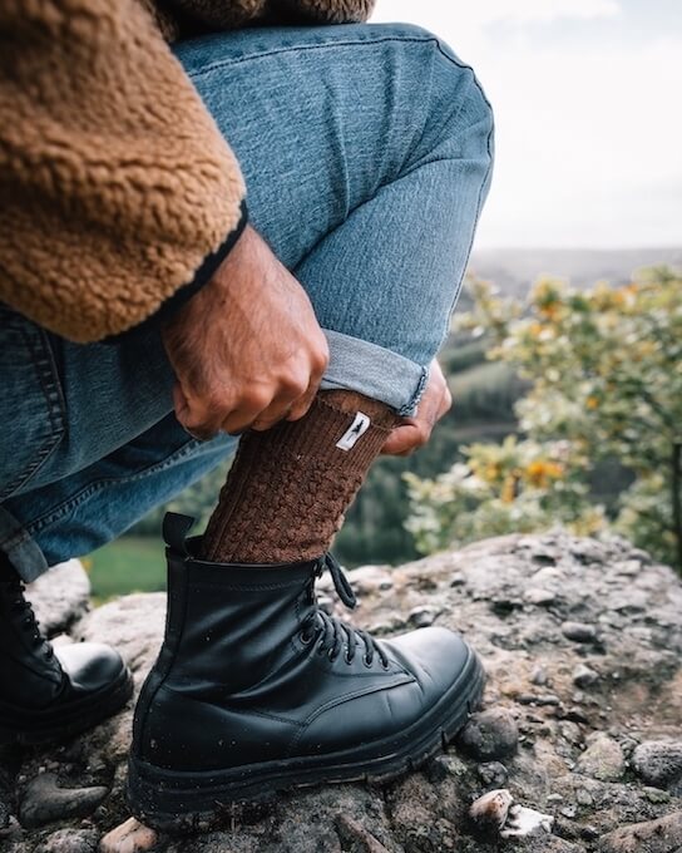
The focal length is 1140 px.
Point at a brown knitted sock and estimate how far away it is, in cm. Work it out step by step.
Position in the image: (297, 482)
Edge pixels: (220, 560), (375, 402)
Apparent size = sqrt((375 - 220)^2 + (560 - 402)^2) = 221 px
Real size: about 18.0 cm
Distance from the camera = focal length * real size / apparent size = 1140 * 18.0 / 221 = 92.9 cm
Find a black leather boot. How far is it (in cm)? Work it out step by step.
Position in the image: (280, 691)
Edge pixels: (139, 701), (483, 676)
Apparent size = sqrt((483 - 139)^2 + (701 - 676)^2) = 345 px
Real size: about 29.4 cm
Distance from the camera = focal length * real size / apparent size = 1140 * 29.4 / 345 = 97.1 cm
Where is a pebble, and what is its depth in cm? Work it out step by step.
Position in the image: (57, 802)
Edge pixels: (19, 807), (107, 794)
Apparent size = sqrt((107 - 19)^2 + (807 - 794)^2) = 89 px
Real size: about 7.8 cm
Distance from the camera = focal length * real size / apparent size = 1140 * 7.8 / 89 = 99.9 cm
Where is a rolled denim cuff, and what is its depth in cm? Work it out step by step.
Position in the image: (374, 373)
Edge pixels: (330, 353), (421, 394)
Apparent size = sqrt((421 - 330)^2 + (394 - 353)^2) = 100 px
Real size: about 7.9 cm
Distance from the camera = focal length * real size / apparent size = 1140 * 7.9 / 100 = 90.1 cm
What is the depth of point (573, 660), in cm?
127.1
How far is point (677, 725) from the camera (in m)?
1.144
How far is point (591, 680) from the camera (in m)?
1.219
